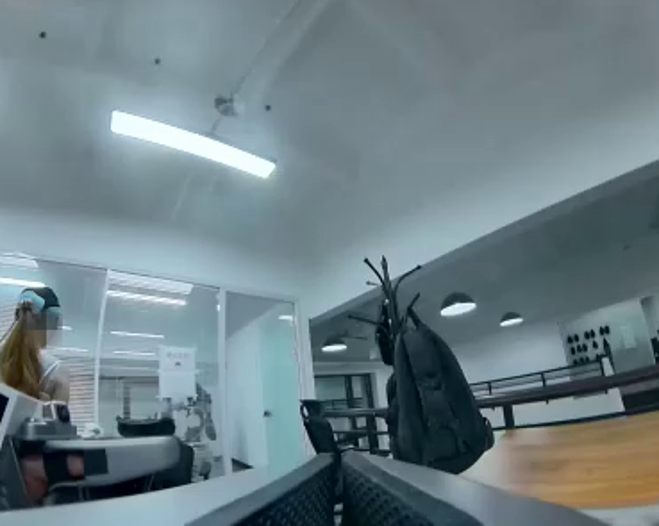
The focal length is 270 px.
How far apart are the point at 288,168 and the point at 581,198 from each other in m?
2.69

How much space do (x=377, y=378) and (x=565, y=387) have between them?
18.179 feet

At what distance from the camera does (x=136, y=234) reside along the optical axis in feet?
8.20

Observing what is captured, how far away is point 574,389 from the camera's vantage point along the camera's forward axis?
4.094 ft

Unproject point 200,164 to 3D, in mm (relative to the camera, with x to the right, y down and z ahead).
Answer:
(-1262, -1010, 2617)

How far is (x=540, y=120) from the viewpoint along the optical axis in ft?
5.67

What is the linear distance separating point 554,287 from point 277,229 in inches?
216.84

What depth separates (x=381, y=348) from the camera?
110.7 cm

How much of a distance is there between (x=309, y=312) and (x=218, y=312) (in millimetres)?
1139

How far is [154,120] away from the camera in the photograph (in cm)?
159.4

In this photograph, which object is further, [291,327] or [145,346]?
[291,327]

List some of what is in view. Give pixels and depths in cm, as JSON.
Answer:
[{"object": "backpack", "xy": [434, 400], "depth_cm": 74.5}]

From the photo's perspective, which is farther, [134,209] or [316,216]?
[316,216]

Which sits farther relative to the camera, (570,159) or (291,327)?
(291,327)

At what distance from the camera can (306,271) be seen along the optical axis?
142.35 inches

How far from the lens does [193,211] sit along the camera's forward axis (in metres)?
2.94

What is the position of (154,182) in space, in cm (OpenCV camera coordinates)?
(-175.5, -87.8, 256.4)

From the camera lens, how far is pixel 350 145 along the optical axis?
2.96m
